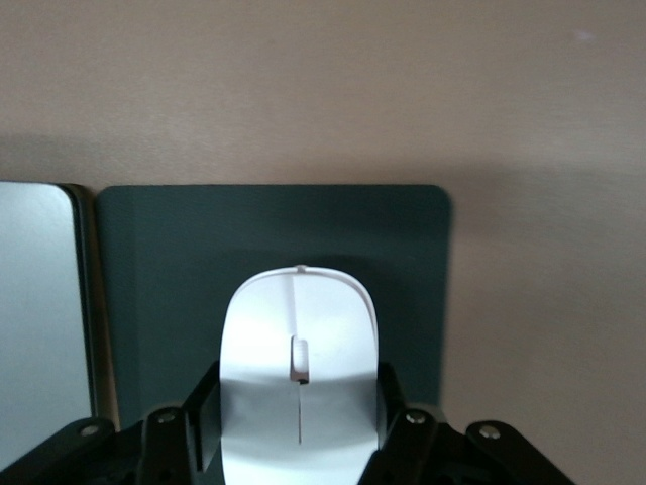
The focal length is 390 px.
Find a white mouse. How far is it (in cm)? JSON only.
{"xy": [299, 353], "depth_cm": 13.2}
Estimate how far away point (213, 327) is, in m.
0.187
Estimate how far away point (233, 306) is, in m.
0.137
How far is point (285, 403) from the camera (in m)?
0.132
